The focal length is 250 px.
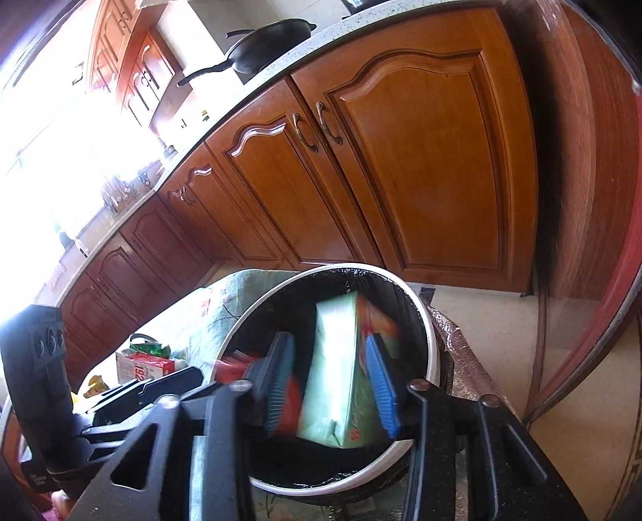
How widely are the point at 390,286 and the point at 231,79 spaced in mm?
1117

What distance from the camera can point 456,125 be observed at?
34.6 cm

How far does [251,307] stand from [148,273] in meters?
1.517

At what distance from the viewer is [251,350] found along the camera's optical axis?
246 millimetres

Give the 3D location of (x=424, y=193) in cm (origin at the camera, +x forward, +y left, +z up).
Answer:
(50.5, -22.1, 18.3)

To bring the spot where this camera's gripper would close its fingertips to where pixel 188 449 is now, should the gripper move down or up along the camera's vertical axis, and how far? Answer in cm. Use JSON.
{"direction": "down", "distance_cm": 2.1}

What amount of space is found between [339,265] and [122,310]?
5.401 feet

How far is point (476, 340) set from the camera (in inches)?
22.43

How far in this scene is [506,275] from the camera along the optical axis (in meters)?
0.531

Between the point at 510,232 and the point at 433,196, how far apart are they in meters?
0.204

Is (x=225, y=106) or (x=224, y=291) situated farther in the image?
(x=225, y=106)

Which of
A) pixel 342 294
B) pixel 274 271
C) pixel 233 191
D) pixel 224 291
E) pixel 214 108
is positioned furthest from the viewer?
pixel 214 108

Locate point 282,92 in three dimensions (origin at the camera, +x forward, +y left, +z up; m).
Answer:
(0.448, 0.100, 0.420)

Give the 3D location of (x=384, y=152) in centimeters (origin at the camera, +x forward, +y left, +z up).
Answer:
(47.6, -12.7, 26.5)

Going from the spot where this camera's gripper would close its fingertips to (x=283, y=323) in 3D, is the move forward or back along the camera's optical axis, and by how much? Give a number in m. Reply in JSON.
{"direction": "forward", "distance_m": 0.135}

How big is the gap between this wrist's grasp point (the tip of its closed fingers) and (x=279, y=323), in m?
0.145

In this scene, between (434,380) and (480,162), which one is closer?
(434,380)

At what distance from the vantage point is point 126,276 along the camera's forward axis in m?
1.195

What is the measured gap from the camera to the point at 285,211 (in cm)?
80.7

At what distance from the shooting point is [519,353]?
0.474m

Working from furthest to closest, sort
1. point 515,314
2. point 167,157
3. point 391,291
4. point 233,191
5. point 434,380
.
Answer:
point 167,157 > point 233,191 > point 515,314 > point 391,291 > point 434,380

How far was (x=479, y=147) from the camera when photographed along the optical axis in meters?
0.351

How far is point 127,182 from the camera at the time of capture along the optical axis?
1354 mm

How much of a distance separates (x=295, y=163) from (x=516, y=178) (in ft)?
1.768

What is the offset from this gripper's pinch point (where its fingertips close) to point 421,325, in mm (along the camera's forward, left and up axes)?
(25, -63, 3)

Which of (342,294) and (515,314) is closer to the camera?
(342,294)

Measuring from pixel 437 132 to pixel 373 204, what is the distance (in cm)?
26.2
